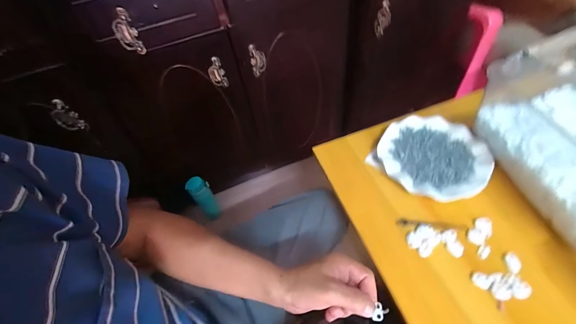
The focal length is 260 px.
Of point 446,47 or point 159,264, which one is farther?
point 446,47

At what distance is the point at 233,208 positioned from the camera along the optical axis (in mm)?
1043

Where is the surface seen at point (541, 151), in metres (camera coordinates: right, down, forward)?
(0.397, -0.016, 0.405)

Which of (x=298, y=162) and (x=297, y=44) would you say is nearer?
(x=297, y=44)

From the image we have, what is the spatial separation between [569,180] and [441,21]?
2.182ft

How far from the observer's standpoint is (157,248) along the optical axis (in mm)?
347

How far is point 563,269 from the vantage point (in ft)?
1.212

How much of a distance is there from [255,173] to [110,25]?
2.326 ft

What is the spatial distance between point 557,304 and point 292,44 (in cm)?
79.0

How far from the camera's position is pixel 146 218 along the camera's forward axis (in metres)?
0.369

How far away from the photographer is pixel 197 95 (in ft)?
2.246

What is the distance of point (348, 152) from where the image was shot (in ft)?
1.717

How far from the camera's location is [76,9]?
1.536 ft

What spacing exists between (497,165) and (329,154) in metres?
0.286

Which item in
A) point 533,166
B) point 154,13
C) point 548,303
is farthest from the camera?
point 154,13

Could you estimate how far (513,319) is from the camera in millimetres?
339

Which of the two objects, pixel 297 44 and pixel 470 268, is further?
pixel 297 44

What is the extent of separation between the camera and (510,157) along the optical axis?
422 millimetres

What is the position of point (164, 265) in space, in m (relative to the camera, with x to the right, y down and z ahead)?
(-0.167, 0.140, 0.350)

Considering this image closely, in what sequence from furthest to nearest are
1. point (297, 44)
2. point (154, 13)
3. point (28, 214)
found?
1. point (297, 44)
2. point (154, 13)
3. point (28, 214)

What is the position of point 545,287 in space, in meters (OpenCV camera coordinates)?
(0.356, 0.173, 0.357)

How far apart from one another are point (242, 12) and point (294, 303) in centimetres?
60.9

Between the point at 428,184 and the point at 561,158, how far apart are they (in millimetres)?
185
